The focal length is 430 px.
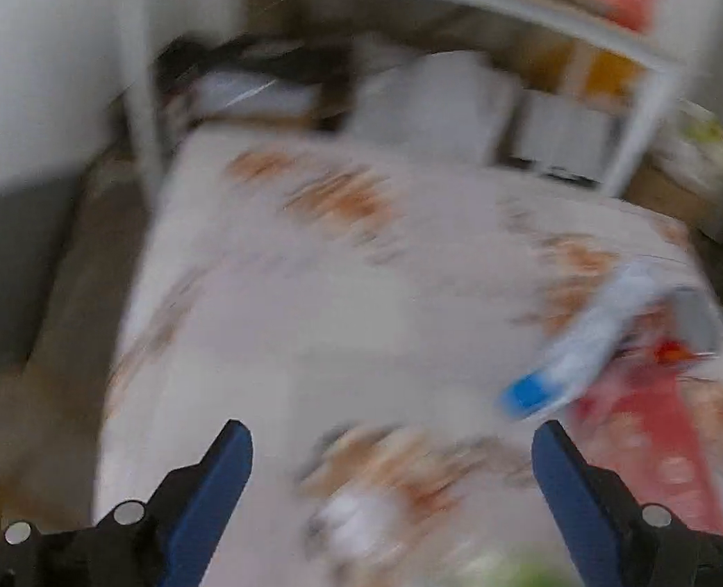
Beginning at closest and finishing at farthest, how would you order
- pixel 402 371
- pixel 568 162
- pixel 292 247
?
pixel 402 371 < pixel 292 247 < pixel 568 162

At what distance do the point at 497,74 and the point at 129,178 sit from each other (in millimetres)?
1259

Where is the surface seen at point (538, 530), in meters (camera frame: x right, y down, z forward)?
(0.115, 0.154, 0.232)

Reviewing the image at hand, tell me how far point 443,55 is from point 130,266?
3.549 feet

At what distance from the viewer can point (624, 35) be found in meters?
0.56

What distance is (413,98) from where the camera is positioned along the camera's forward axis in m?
1.19

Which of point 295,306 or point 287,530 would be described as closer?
point 287,530

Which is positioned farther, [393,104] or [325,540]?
[393,104]

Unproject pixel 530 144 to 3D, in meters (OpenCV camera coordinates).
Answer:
(0.646, -0.585, 1.500)

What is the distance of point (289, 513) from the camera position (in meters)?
0.23

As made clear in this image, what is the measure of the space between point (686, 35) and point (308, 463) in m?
2.40

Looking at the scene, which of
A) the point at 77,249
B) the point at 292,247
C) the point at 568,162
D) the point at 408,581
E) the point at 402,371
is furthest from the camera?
the point at 568,162

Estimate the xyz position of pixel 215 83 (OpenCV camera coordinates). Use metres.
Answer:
(-0.361, -0.517, 0.921)

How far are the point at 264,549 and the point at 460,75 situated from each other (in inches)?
52.39

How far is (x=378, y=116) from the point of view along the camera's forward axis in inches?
44.39

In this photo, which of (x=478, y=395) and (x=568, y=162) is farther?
(x=568, y=162)

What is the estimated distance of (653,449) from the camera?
0.27 metres

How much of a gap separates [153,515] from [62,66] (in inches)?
61.97

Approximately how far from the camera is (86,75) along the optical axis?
1.14 m

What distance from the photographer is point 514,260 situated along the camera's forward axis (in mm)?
423

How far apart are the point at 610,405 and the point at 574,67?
1.19 m

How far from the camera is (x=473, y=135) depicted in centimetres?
128.4

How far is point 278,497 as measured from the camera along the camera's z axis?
235 mm
